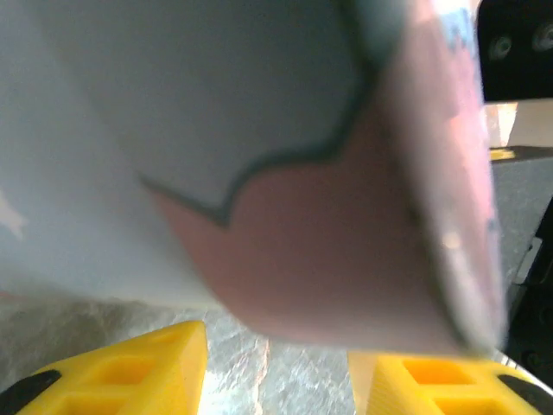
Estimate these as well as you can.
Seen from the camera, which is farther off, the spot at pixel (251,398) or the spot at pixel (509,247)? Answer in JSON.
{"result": "spot at pixel (251,398)"}

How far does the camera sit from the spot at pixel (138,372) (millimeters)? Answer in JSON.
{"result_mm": 72}

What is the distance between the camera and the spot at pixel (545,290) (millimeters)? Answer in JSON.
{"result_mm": 105}

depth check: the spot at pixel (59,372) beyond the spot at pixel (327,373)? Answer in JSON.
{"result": false}

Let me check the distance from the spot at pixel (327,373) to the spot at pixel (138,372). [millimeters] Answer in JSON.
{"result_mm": 123}

